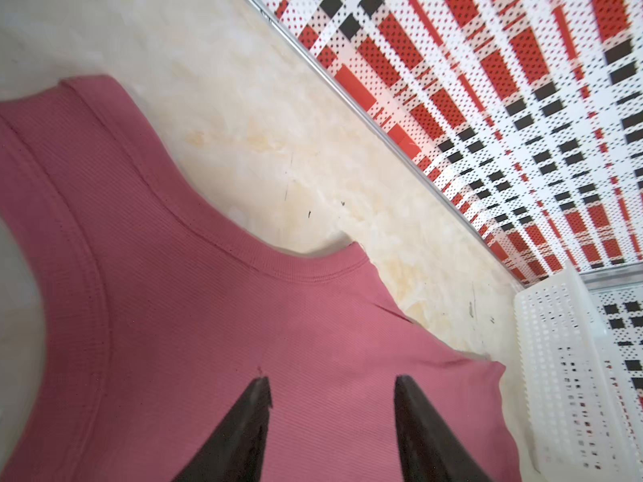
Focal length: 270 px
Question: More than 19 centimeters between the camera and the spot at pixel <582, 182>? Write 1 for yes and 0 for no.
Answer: 1

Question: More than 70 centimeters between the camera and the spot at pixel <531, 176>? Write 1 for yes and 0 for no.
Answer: 0

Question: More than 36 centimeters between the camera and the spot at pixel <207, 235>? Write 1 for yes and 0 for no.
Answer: 0

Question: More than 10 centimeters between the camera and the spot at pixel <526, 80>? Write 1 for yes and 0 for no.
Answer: 1

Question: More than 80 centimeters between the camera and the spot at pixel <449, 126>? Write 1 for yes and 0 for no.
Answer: 0

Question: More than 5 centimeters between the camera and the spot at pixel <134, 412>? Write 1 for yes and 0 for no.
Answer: 1

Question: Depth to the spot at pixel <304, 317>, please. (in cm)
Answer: Roughly 19.6 centimeters.

